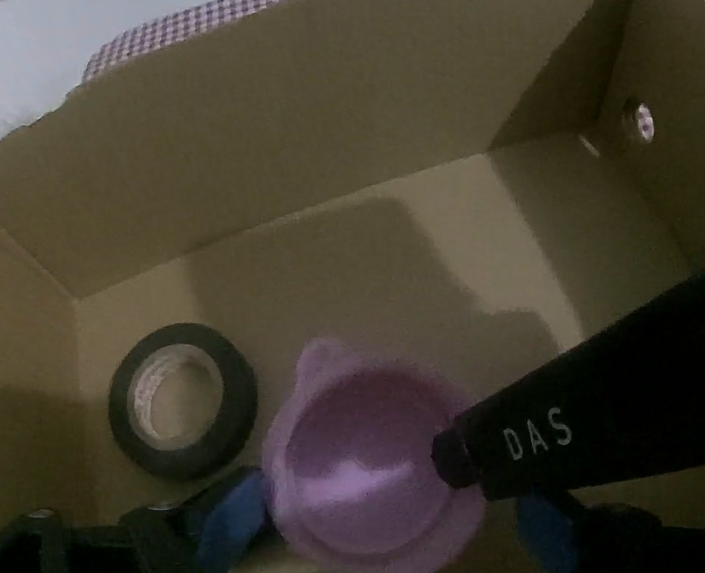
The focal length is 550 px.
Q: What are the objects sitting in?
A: An open cardboard box
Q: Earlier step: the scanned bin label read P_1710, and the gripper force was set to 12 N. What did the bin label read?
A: The bin label read P_1710.
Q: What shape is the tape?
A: The tape is a round ring with a hole in the middle.
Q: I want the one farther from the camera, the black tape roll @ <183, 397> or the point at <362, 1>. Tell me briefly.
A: The black tape roll @ <183, 397> is deeper.
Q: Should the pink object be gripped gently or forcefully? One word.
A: Gently
